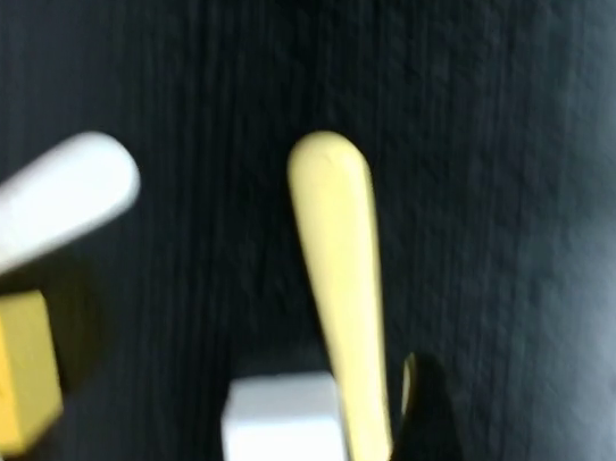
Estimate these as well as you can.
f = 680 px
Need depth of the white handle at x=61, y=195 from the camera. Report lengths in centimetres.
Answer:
20.0 centimetres
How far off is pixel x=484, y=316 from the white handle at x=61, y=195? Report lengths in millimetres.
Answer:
129 millimetres
